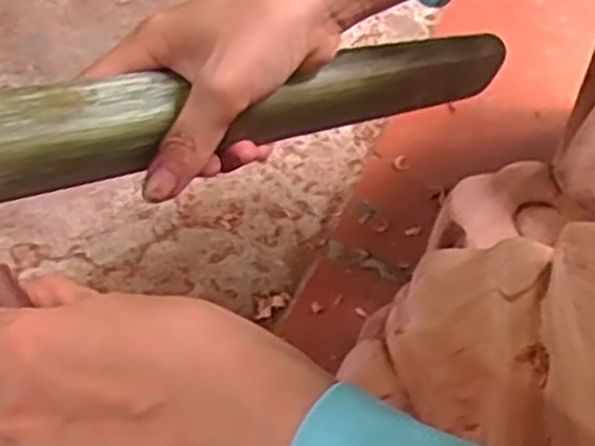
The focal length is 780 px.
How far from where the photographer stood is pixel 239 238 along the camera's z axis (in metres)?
0.646

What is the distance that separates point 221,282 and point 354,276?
106 mm

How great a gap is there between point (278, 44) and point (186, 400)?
157 mm

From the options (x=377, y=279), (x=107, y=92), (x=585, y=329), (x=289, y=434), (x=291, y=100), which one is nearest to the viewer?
(x=289, y=434)

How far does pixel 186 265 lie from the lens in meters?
0.625

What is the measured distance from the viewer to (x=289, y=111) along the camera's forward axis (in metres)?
0.362

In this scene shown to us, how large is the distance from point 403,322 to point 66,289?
175 millimetres

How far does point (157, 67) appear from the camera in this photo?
12.99 inches

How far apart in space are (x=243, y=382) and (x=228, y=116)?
134 mm

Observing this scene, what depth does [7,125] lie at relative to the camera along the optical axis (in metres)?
0.289

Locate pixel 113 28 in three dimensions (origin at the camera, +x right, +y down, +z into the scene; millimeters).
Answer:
(-199, -211, 835)

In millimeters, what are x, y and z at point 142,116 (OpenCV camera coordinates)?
(-64, -44, 316)

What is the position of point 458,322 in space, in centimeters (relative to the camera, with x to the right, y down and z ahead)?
(6.7, 4.2, 33.1)

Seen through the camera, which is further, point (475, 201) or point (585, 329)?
point (475, 201)

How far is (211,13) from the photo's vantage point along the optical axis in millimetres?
318

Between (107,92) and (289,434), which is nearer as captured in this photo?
(289,434)

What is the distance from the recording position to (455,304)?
34.1 cm

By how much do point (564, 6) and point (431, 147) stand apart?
27.4cm

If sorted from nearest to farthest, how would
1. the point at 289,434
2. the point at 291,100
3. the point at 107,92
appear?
the point at 289,434 < the point at 107,92 < the point at 291,100

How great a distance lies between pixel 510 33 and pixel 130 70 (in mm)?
611

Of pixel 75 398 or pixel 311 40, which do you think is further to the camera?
pixel 311 40

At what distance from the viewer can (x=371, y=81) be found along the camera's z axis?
384 mm

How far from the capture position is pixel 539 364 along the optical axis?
0.295 meters
